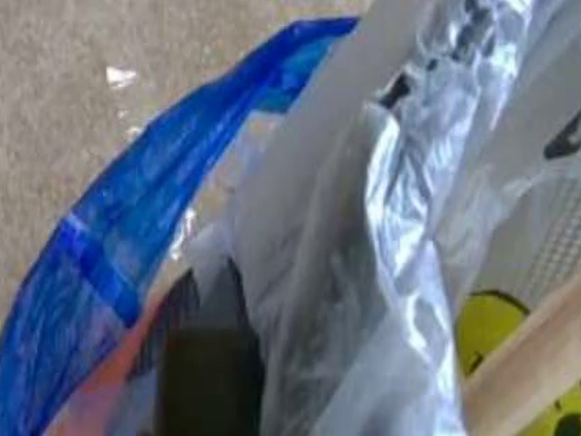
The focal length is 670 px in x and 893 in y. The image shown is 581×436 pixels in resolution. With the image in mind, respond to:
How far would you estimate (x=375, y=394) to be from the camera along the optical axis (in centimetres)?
11.3

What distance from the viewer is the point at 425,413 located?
0.366ft

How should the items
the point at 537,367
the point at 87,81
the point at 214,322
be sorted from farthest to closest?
the point at 87,81, the point at 537,367, the point at 214,322

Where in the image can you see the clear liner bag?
(368, 277)

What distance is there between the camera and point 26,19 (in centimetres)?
46.9

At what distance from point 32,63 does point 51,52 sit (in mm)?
18

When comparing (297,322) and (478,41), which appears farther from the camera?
(478,41)

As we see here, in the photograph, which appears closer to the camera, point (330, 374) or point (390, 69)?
point (330, 374)

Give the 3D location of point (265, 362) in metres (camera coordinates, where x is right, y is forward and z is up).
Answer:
(-0.005, 0.134, -0.022)

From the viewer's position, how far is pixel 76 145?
1.514 ft

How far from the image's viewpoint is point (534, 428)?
0.843 feet

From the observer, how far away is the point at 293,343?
12.8 centimetres

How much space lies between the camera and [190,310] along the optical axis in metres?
0.155

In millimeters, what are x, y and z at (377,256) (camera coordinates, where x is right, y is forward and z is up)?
(16, 127, -6)

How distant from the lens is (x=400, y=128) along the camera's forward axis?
0.462ft

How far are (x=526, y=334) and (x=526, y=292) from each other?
26 millimetres

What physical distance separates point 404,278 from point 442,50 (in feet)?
0.160

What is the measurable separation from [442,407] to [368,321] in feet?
0.059
